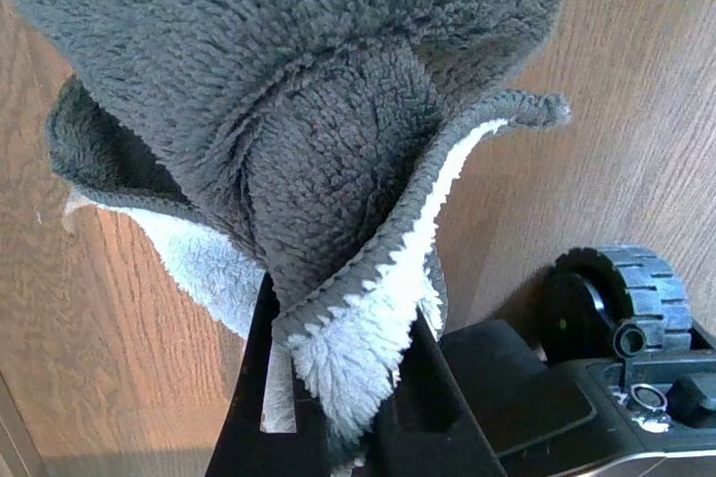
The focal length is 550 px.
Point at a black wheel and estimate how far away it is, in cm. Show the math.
Location: (611, 287)
Endpoints: (541, 308), (686, 294)
Apparent size = sqrt((686 - 541)^2 + (308 - 294)^2) = 146 px
Real size: about 12.4 cm
Depth = focal length * real size / apparent size = 550 * 12.4 / 146 = 46.7 cm
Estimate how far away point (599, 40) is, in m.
0.41
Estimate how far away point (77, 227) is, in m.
0.47
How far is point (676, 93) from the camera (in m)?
0.44
